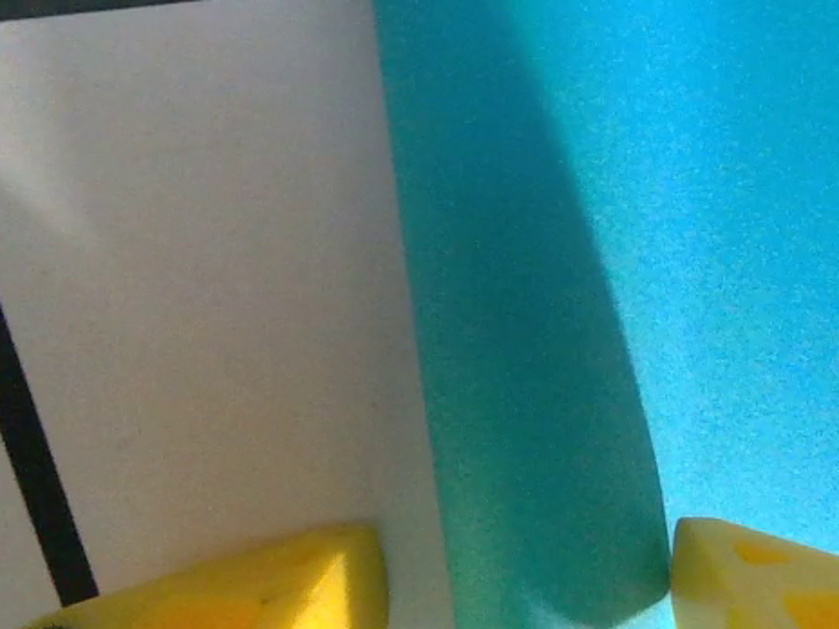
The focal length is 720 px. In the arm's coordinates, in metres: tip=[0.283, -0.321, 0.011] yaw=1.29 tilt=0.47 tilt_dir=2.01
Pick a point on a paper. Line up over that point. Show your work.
Paper: pixel (657, 214)
Going straight down, the gripper lands at: (514, 544)
Offset right in the image: about 0.020 m
Offset up in the image: about 0.043 m
Image right, in the arm's axes = (cos(yaw), sin(yaw)) = (cos(1.29), sin(1.29)) = (0.277, 0.961)
Image up, in the arm's axes = (-sin(yaw), cos(yaw)) = (-0.961, 0.277)
Move = offset right * image right + offset up * image up = 0.020 * (0.277, 0.961) + 0.043 * (-0.961, 0.277) = (-0.036, 0.031) m
New position = tip + move = (0.283, -0.321) + (-0.036, 0.031) = (0.247, -0.290) m
Length of the move = sqrt((-0.036)^2 + 0.031^2) = 0.048 m
Lined up to begin with (within 0.02 m)? 0.048 >= 0.02, so no
